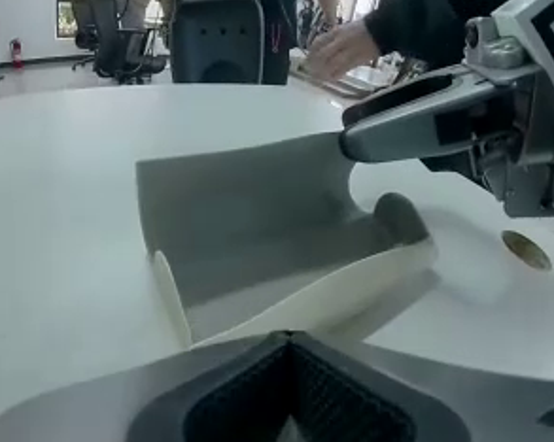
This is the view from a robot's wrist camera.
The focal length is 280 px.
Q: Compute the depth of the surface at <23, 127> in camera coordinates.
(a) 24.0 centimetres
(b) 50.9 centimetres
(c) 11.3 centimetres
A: (a) 24.0 centimetres
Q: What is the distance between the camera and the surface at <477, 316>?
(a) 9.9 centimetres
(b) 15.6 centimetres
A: (b) 15.6 centimetres
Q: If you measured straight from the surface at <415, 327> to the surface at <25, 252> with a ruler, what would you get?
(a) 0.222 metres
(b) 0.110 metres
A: (a) 0.222 metres
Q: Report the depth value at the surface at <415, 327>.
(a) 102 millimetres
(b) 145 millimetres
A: (b) 145 millimetres
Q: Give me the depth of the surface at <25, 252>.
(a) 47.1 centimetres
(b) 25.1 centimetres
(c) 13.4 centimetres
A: (c) 13.4 centimetres
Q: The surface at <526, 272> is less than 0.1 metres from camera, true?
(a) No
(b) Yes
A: (a) No
